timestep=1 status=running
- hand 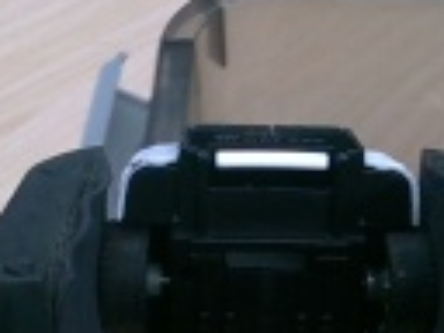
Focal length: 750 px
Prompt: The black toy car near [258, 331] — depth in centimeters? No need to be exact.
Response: 9 cm

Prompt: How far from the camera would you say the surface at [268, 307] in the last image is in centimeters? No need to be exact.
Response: 9 cm

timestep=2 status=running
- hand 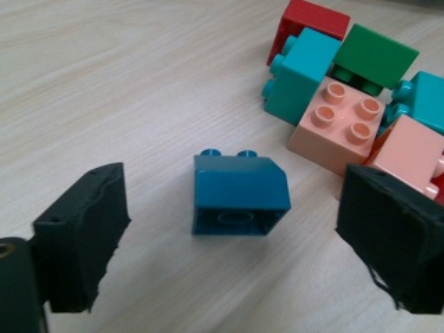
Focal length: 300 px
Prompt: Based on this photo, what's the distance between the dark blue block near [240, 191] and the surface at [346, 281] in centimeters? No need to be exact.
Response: 6 cm

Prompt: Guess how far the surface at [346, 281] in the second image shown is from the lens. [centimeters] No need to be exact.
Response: 12 cm

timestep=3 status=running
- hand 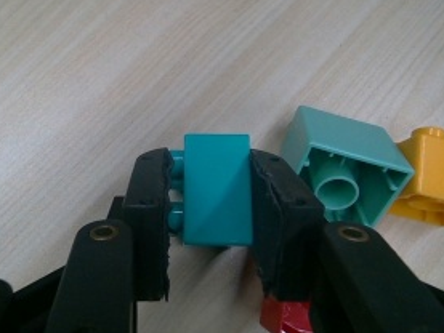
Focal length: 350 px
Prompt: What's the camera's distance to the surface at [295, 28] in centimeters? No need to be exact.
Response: 15 cm

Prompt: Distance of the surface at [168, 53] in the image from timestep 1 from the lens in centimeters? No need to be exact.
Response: 22 cm

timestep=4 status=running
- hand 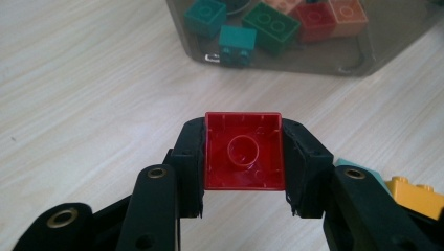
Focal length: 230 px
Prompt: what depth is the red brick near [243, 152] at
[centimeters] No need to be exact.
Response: 10 cm

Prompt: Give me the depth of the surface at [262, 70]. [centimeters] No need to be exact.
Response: 23 cm

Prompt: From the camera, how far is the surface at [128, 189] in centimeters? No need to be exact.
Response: 18 cm

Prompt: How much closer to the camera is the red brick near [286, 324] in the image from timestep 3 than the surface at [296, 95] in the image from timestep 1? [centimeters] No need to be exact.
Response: 17 cm

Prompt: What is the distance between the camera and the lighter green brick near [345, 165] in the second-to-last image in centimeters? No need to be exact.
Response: 12 cm

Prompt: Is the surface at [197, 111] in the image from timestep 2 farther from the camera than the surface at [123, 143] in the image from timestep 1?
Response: no

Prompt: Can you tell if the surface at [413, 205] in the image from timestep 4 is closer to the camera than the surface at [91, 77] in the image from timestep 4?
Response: yes

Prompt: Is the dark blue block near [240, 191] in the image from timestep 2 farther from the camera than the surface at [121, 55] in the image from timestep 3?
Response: no

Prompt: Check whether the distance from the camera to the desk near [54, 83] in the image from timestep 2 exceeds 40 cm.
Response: no

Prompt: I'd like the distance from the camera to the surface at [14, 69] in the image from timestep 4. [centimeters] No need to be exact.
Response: 24 cm

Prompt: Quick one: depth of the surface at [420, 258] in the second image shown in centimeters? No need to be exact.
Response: 6 cm

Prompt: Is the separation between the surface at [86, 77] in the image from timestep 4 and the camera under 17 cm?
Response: no

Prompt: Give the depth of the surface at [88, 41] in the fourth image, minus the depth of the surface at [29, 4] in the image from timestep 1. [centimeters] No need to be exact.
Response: -19 cm

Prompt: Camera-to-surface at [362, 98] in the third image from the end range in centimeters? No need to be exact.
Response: 14 cm

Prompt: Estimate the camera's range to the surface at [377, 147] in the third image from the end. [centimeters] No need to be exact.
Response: 13 cm

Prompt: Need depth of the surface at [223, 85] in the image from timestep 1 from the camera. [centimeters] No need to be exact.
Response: 25 cm

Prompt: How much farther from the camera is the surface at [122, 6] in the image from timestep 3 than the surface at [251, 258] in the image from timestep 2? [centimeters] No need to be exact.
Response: 2 cm

